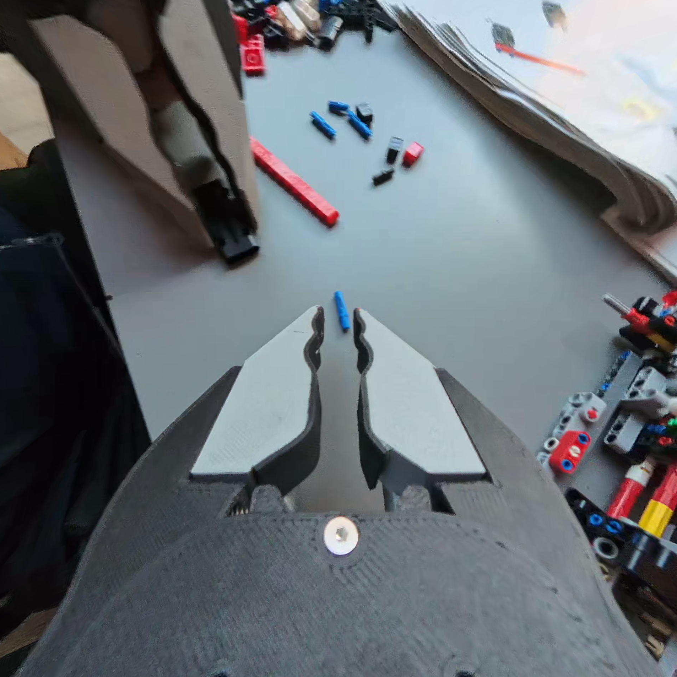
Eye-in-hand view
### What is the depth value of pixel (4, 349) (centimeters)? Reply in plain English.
The camera is separated from pixel (4, 349) by 19.3cm.

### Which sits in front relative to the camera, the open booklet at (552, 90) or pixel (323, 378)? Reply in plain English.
Looking at the open booklet at (552, 90) and pixel (323, 378), what sits nearer the lens is pixel (323, 378).

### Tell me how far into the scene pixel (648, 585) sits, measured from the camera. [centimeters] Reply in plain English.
Pixel (648, 585) appears at a camera distance of 10.2cm.

